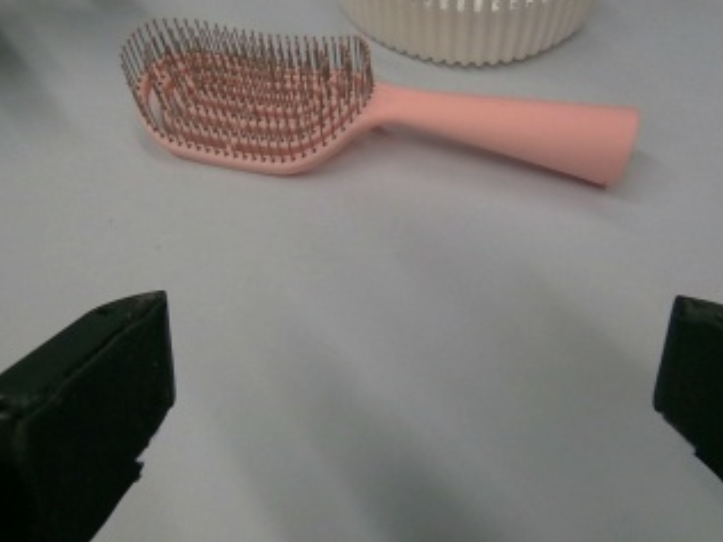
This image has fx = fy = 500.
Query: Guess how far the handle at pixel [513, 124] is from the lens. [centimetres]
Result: 19.6 centimetres
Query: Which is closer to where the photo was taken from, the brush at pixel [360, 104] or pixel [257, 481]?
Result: pixel [257, 481]
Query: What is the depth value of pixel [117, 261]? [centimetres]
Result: 20.4 centimetres
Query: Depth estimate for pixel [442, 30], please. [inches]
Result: 9.4 inches
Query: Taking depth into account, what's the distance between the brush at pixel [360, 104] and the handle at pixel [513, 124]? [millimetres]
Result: 66 millimetres
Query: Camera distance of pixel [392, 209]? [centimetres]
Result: 20.6 centimetres
